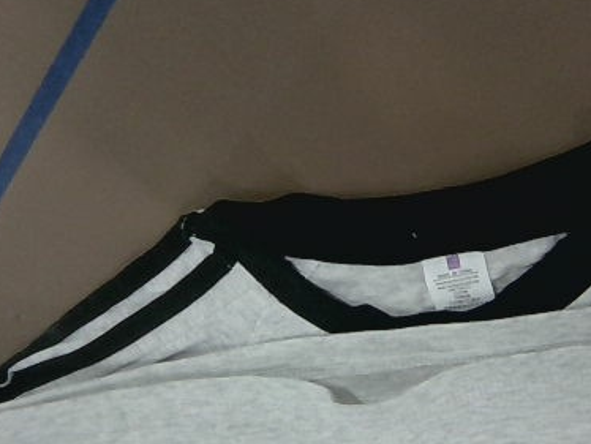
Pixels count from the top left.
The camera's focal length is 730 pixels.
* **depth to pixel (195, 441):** 370 mm
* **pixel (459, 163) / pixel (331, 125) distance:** 52 mm
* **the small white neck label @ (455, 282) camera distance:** 290 mm
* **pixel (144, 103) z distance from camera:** 307 mm
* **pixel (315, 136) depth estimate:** 289 mm
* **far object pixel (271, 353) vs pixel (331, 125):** Pixel (271, 353)
